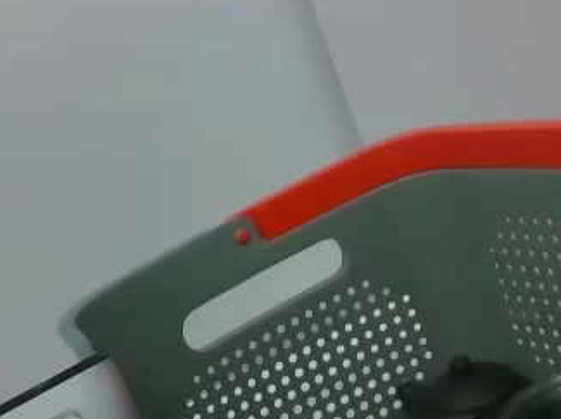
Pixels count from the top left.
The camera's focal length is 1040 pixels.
1. Which of the bin near (x=365, y=352) and point (x=271, y=99) is the camera farther from?
point (x=271, y=99)
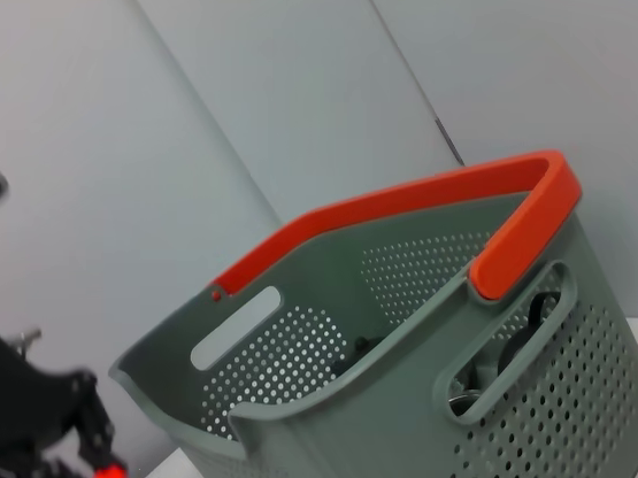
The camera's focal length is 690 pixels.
2. Which of point (x=586, y=467) and the smooth orange plastic handle near (x=419, y=194) is the camera farther from?
the smooth orange plastic handle near (x=419, y=194)
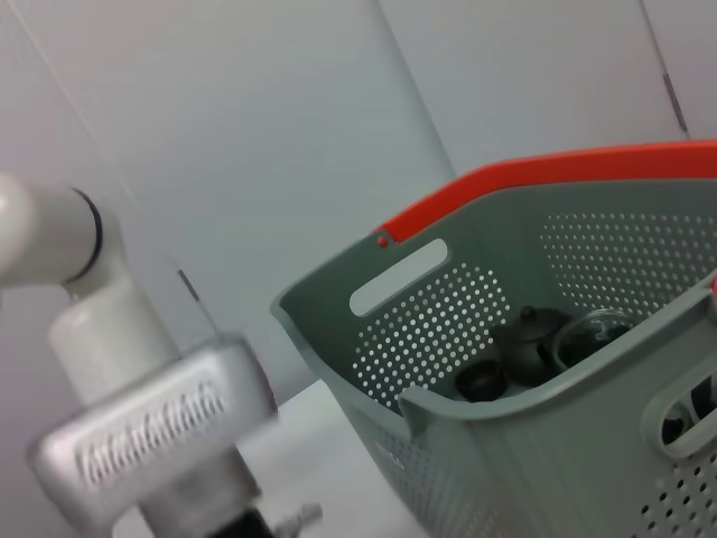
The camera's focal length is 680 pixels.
3. Which of point (x=561, y=85) and point (x=138, y=416) is the camera farther from?
point (x=561, y=85)
